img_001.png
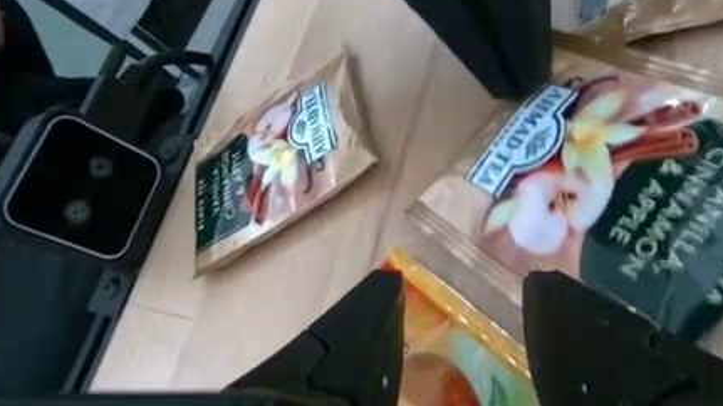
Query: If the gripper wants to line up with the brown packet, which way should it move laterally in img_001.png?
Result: right
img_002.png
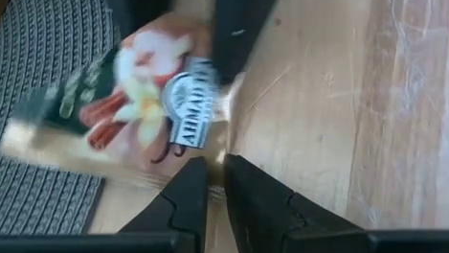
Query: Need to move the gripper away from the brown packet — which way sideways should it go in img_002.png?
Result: right
